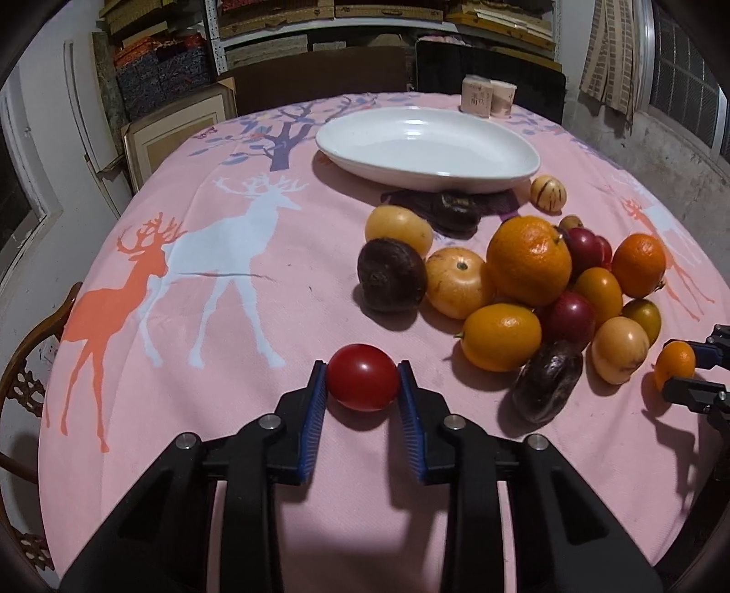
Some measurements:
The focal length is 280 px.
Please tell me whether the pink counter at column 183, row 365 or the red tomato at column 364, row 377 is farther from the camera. the pink counter
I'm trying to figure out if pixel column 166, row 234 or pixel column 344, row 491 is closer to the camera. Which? pixel column 344, row 491
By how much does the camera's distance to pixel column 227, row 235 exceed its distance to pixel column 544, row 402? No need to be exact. 11 cm
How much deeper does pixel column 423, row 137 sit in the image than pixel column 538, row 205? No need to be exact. 10 cm
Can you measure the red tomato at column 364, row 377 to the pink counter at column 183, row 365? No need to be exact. 11 cm
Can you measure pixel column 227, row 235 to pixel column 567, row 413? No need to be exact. 26 cm
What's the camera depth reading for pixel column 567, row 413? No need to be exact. 11 cm
